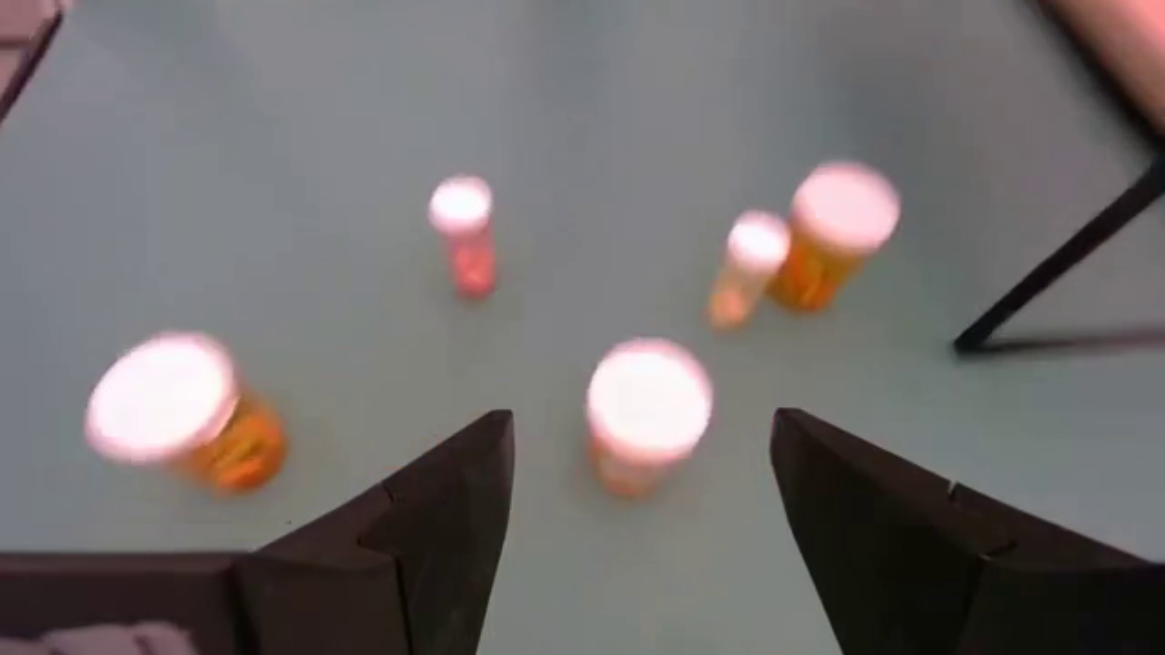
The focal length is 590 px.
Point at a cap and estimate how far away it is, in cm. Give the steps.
Location: (843, 199)
Edge pixels: (807, 178), (890, 234)
Apparent size = √((890 - 807)² + (234 - 178)²) = 100 px
True size ≈ 4.5 cm
Depth = focal length × true size / apparent size = 590 × 4.5 / 100 = 26.6 cm
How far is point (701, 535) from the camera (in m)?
0.254
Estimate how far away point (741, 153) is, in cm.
36.8
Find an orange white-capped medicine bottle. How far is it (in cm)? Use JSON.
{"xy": [175, 417], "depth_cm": 20.1}
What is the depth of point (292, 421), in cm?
26.8
